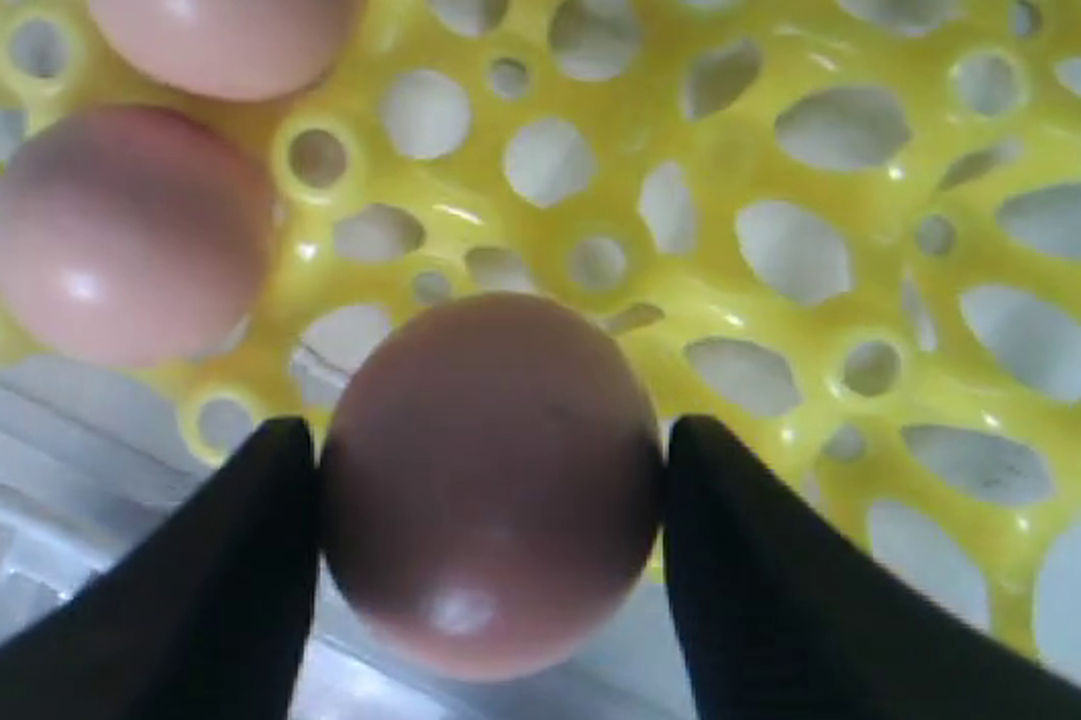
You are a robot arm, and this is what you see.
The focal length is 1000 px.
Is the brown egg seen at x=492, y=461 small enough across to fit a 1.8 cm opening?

Nope

